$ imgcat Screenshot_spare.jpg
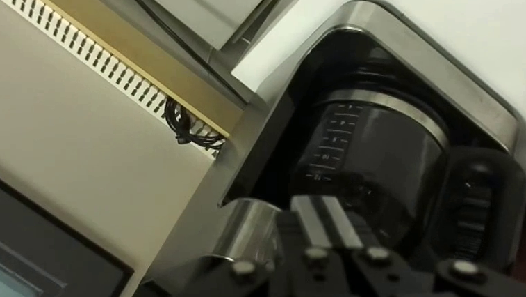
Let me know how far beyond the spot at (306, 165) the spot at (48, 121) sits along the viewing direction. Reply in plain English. The range offset of the spot at (48, 121) beyond the spot at (306, 165) is 24.4 cm.
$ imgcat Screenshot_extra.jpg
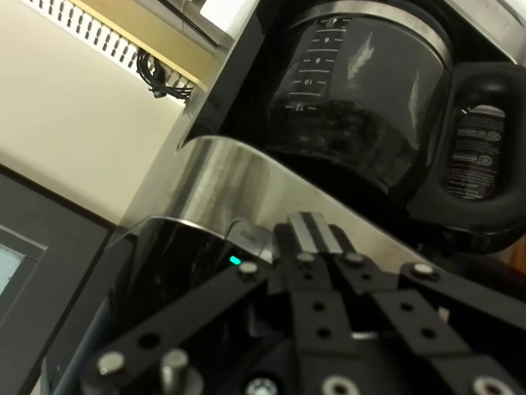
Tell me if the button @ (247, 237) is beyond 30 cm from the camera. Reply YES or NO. NO
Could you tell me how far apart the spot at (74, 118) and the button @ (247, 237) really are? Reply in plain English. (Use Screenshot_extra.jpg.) The actual distance between the spot at (74, 118) and the button @ (247, 237) is close to 43.5 cm.
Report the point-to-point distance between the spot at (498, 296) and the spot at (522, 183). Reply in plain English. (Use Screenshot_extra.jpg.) Going straight from the spot at (498, 296) to the spot at (522, 183) covers 15.5 cm.
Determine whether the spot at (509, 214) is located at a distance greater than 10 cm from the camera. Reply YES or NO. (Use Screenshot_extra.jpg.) YES
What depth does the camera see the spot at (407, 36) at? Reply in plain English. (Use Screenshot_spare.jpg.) The estimated depth of the spot at (407, 36) from the camera is 43.3 cm.
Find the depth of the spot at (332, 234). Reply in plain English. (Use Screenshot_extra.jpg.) Along the camera's viewing axis, the spot at (332, 234) is 15.3 cm out.
